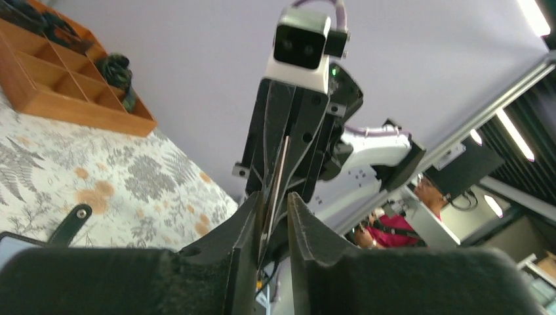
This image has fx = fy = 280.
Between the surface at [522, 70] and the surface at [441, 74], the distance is 9.2 inches.
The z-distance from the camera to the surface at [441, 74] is 30.7 inches.
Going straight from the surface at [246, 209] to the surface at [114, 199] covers 16.2 inches.
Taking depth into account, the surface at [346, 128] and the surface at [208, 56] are 19.4 inches apart.
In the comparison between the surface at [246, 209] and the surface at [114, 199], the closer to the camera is the surface at [246, 209].
